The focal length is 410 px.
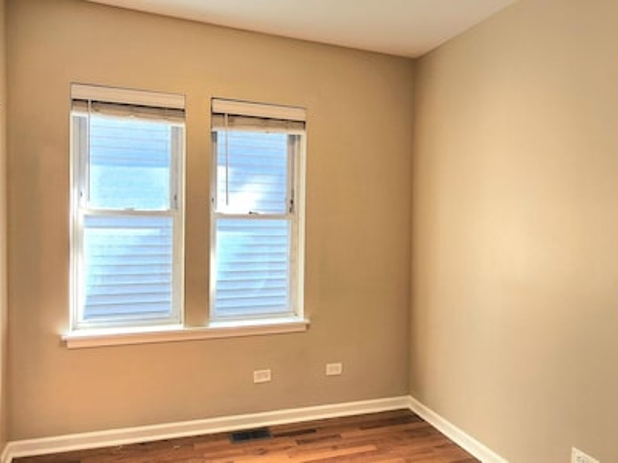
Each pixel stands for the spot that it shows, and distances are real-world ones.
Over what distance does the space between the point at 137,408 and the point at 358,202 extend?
2062 mm

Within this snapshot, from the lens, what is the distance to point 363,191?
10.1ft

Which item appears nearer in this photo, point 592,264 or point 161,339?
point 592,264

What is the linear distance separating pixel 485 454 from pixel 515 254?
4.06ft

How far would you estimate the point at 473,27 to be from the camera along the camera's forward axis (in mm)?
2682

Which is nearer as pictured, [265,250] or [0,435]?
[0,435]

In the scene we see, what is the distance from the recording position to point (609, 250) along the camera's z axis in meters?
1.98

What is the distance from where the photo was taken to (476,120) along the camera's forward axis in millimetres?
2676

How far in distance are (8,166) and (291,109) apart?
180cm

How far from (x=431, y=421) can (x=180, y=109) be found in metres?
2.77

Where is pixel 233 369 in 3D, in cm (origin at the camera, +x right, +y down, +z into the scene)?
(-53, 94, 275)

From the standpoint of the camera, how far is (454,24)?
2.66m

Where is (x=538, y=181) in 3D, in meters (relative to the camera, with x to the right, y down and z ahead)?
(1.19, -0.26, 2.31)

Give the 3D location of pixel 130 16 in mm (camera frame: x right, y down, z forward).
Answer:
(-1099, -1320, 2402)

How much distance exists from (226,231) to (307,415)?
1449 mm

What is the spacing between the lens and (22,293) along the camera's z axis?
2.23 metres

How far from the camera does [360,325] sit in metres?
3.13

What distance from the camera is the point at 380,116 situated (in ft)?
10.3

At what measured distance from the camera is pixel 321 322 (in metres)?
3.01

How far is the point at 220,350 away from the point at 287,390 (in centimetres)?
59

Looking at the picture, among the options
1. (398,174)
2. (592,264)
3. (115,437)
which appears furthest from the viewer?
(398,174)

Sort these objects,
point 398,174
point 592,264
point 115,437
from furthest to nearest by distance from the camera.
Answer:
point 398,174 → point 115,437 → point 592,264

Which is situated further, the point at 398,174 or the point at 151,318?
the point at 398,174
